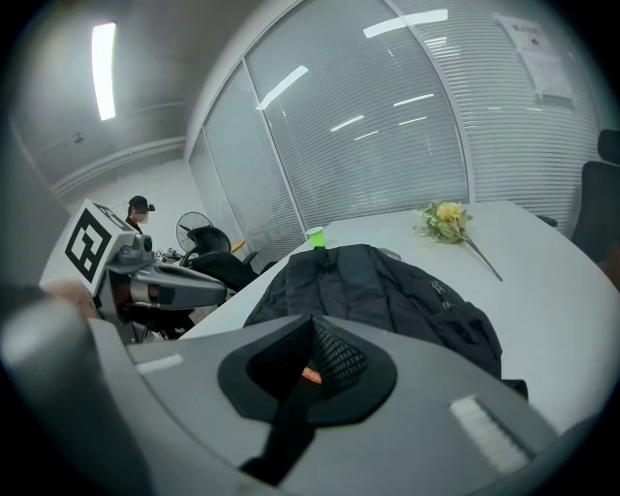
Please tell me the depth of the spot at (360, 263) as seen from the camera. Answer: The spot at (360, 263) sits about 27.6cm away.
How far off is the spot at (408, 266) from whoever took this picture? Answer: Roughly 22.0cm from the viewpoint.
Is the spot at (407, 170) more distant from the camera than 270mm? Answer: Yes
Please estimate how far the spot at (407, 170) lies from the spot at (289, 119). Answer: I'd say 83.0cm.
